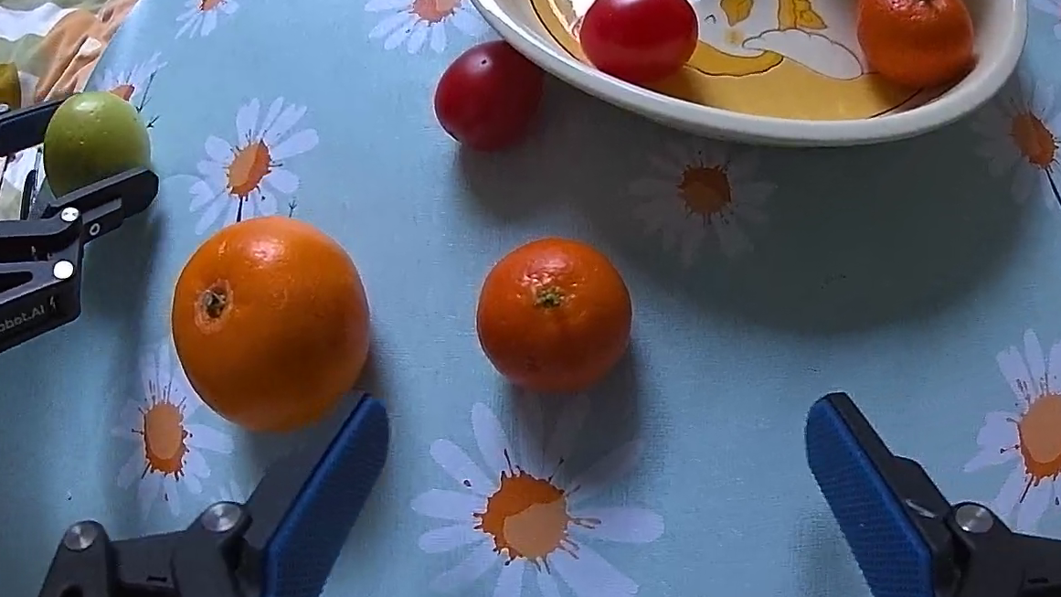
Would cropping away the left half of this picture keep the large orange seen at (x=270, y=324) in view?
Answer: no
Suppose I flip the picture like a mirror. Where does the large orange seen at (x=270, y=324) land relative to the small mandarin seen at (x=553, y=312): right or left?
Answer: right
